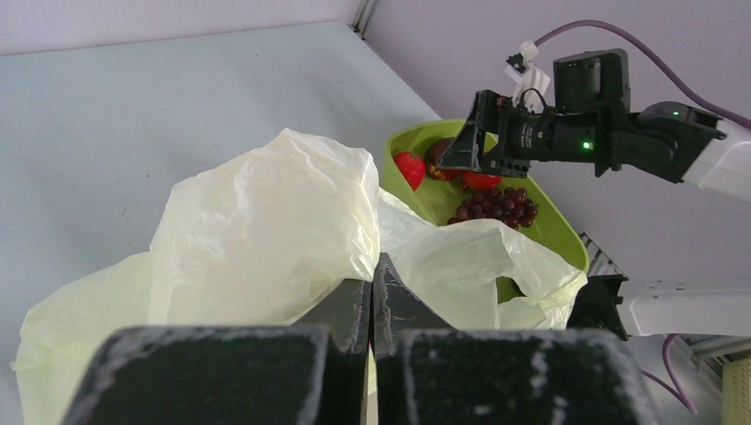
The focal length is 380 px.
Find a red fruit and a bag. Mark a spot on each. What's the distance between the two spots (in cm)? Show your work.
Red fruit: at (410, 164), depth ≈ 61.7 cm
Bag: at (280, 223), depth ≈ 14.9 cm
Gap in the image plane ≈ 12.2 cm
Depth gap = 61.7 − 14.9 = 46.8 cm
Distance = √(gap in the image plane² + depth gap²) = √(12.2² + 46.8²) = 48.4 cm
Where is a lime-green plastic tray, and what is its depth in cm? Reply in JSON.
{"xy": [556, 232], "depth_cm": 68.4}
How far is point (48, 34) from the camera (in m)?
0.52
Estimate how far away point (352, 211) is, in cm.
14.1
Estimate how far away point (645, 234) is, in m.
0.74
